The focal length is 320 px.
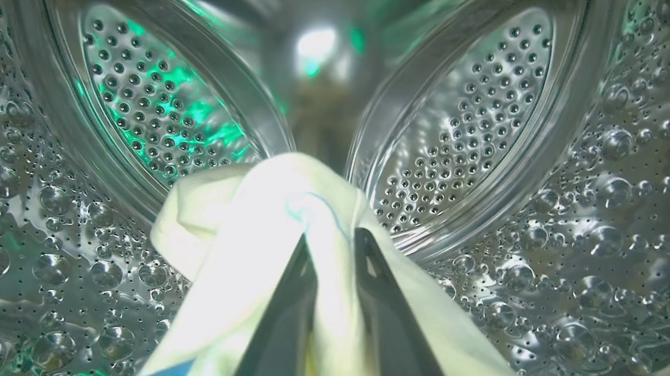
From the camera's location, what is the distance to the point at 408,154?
0.344 meters

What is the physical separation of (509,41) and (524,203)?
6.17 inches

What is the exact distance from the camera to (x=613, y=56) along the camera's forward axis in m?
0.264

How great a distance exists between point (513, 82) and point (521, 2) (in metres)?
0.071

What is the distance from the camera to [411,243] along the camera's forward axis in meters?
0.394

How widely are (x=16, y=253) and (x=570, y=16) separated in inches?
19.41

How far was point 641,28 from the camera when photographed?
0.233m

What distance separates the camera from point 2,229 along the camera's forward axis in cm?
22.1

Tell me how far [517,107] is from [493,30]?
0.272 ft

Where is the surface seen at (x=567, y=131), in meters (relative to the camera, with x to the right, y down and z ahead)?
(0.226, -0.055, 0.305)

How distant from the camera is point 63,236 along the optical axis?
26.1cm

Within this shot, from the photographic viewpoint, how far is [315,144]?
32.1 centimetres

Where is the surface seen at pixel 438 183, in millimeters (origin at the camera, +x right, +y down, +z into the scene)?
(117, -6, 363)

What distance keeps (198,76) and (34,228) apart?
0.610ft

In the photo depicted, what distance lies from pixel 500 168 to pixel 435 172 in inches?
2.67

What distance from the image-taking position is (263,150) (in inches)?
13.06

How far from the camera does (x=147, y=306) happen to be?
28.4 cm

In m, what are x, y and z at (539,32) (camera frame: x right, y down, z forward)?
(0.187, -0.143, 0.283)
